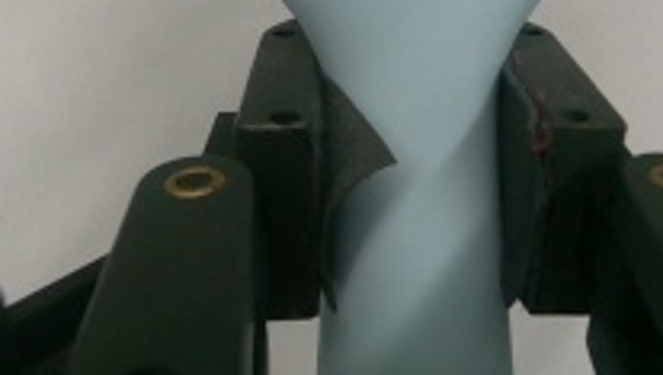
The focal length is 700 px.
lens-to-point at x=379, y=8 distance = 8.1 centimeters
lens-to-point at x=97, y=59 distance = 17.4 centimeters
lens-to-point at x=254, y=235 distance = 7.1 centimeters
